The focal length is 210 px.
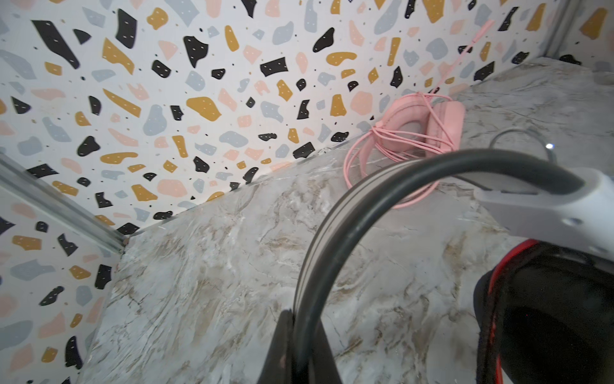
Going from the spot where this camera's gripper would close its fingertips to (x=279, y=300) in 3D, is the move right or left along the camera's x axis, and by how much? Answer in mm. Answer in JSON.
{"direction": "left", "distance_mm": 36}

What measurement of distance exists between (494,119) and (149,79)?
67.6 cm

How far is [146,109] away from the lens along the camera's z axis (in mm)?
410

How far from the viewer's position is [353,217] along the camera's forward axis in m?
0.064

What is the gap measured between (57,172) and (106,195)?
0.085m

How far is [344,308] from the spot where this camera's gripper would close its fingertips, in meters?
0.233

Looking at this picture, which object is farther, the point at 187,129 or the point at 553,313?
the point at 187,129

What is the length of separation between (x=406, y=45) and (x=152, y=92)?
1.724 feet

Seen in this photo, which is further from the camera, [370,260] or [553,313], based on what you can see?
[370,260]

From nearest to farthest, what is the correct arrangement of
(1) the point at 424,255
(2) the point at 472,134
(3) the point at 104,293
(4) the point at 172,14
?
(1) the point at 424,255 → (4) the point at 172,14 → (2) the point at 472,134 → (3) the point at 104,293

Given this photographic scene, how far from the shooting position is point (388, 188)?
64mm

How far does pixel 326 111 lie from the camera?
513 mm

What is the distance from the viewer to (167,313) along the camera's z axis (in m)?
0.376

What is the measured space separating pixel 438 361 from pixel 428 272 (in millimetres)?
97

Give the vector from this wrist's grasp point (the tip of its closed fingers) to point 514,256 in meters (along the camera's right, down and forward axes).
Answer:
(0.112, -0.024, 0.018)

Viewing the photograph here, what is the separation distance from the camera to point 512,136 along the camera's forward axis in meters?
0.406

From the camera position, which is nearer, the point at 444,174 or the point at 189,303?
the point at 444,174

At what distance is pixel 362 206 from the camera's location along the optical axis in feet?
0.210

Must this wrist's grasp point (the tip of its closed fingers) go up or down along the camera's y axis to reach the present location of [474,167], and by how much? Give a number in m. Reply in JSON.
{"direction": "up", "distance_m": 0.061}

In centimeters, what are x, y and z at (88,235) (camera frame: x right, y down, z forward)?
(-50.2, 7.2, 50.2)

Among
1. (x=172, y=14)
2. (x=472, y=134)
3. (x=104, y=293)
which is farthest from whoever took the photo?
(x=104, y=293)

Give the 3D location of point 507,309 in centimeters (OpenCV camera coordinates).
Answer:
(10.8, 5.2, 11.3)

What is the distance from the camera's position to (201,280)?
15.73 inches

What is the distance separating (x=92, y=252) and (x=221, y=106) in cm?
44.5

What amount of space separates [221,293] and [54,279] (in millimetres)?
352

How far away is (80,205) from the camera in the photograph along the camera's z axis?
19.10 inches

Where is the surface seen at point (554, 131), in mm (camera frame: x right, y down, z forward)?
(452, -120, 387)
